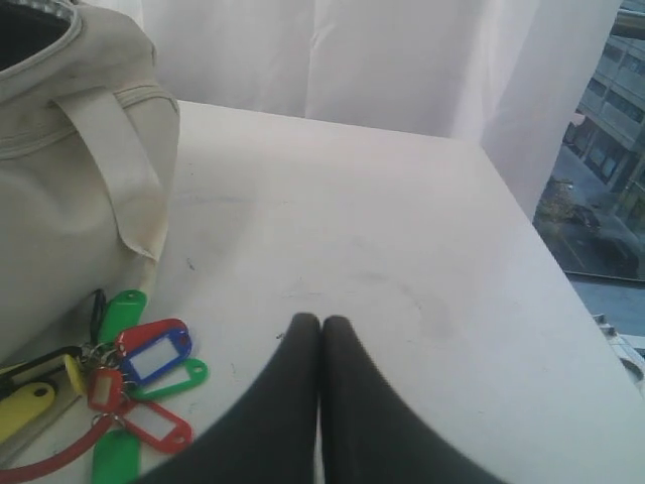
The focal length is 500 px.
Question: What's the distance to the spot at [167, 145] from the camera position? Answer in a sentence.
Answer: The depth of the spot at [167, 145] is 38cm.

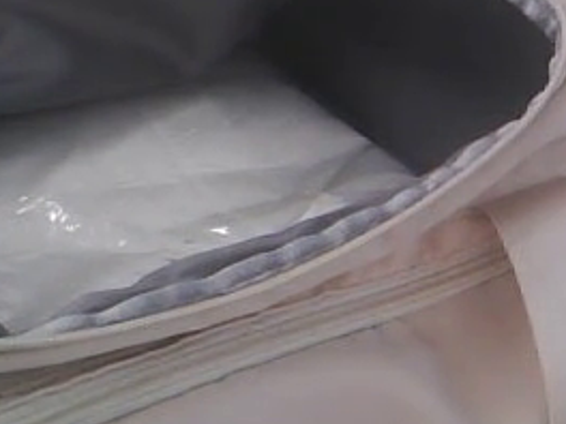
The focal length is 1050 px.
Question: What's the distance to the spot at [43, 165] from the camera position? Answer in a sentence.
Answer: The depth of the spot at [43, 165] is 46cm.

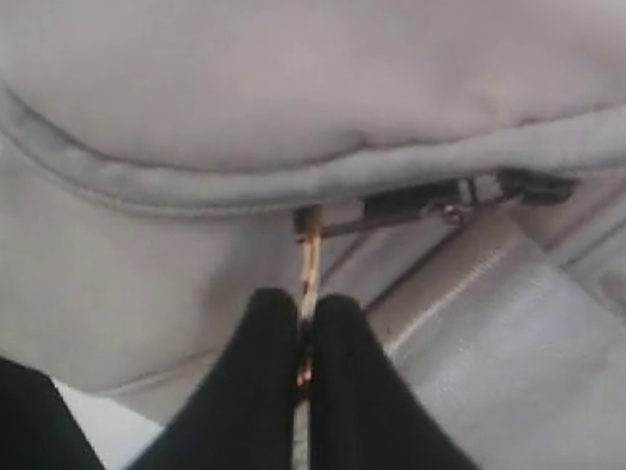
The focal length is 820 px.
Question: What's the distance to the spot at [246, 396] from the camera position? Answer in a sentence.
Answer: The depth of the spot at [246, 396] is 9cm.

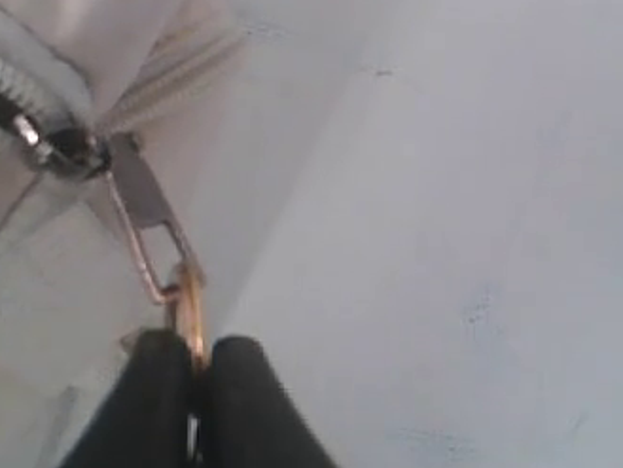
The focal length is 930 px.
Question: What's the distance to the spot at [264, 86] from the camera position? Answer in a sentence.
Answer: The depth of the spot at [264, 86] is 30cm.

